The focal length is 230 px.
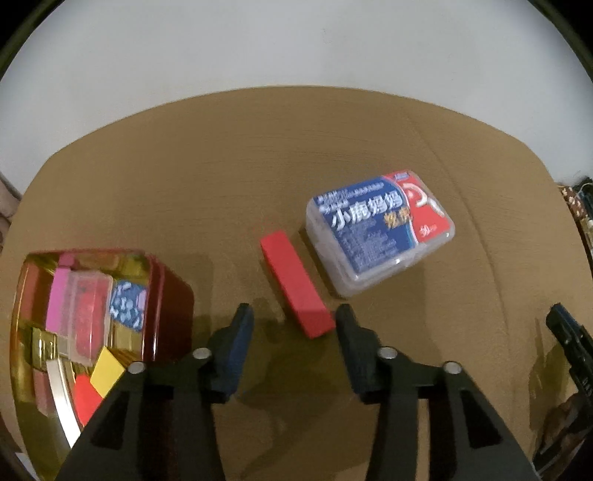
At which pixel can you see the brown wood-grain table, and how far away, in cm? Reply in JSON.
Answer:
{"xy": [297, 155], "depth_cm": 20.1}

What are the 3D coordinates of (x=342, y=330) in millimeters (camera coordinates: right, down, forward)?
(21, 34, 93)

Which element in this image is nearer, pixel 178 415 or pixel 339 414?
pixel 178 415

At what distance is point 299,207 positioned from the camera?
0.175 meters

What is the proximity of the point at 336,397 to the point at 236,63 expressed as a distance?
0.390 m

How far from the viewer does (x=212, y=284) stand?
14.7cm

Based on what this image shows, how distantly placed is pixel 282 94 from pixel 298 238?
22.7 centimetres

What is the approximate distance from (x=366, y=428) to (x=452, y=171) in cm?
26.6

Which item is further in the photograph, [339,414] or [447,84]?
[447,84]

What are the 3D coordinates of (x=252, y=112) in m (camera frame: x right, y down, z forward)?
(-0.051, -0.169, 0.238)

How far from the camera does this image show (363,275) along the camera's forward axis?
0.117 meters

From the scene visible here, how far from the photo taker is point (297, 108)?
241mm

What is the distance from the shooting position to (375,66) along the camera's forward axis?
23.6 cm

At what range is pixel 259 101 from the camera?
0.251 meters

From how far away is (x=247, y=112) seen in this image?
238mm

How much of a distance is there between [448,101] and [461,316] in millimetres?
367

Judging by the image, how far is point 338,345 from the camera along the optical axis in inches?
5.18

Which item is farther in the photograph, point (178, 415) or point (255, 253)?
point (255, 253)
